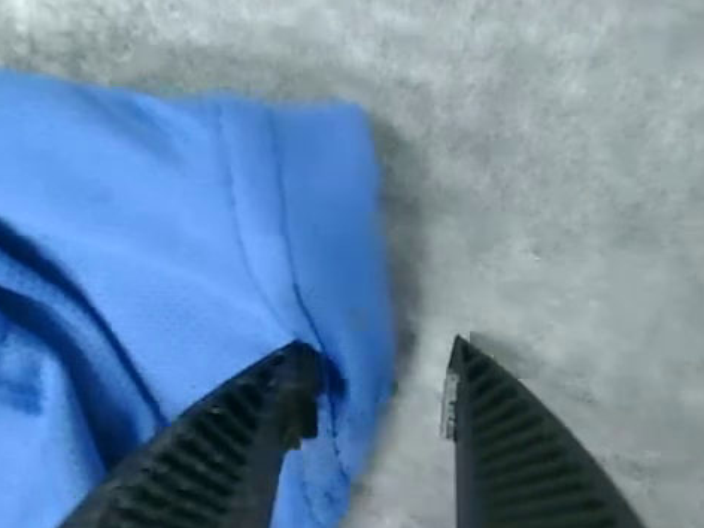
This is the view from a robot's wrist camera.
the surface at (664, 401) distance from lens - 13.0cm
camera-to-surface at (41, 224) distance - 11.5cm
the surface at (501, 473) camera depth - 9.5cm
